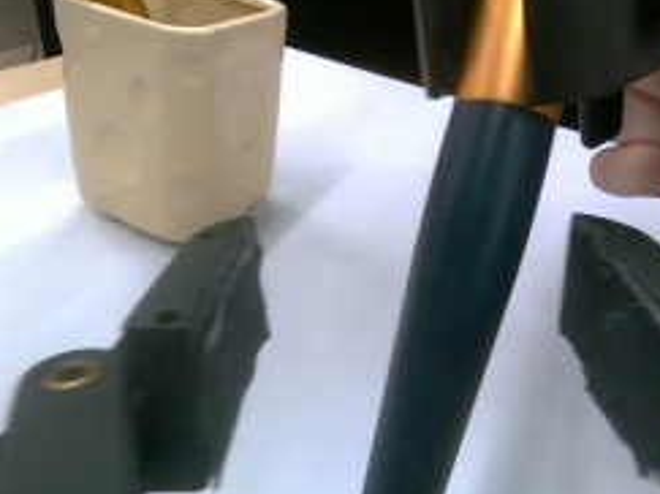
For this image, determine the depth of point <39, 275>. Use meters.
Depth: 0.264 m.

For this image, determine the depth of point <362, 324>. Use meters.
Depth: 0.267 m.

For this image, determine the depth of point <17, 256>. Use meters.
Depth: 0.272 m.

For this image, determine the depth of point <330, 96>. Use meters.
Depth: 0.484 m.

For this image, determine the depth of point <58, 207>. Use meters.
Depth: 0.306 m.

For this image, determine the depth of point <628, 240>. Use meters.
Depth: 0.091 m.

